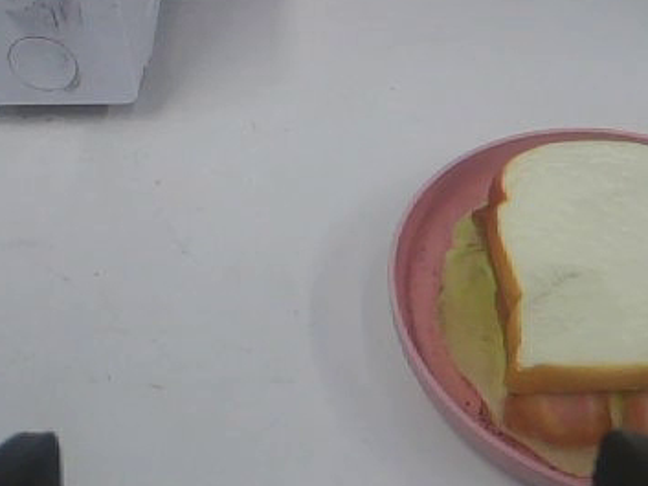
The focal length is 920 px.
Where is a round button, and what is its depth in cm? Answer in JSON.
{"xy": [44, 65], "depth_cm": 49.7}
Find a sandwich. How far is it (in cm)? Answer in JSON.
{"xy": [599, 309], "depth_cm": 38.1}
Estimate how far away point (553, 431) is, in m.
0.38
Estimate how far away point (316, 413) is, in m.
0.41
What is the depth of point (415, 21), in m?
0.60
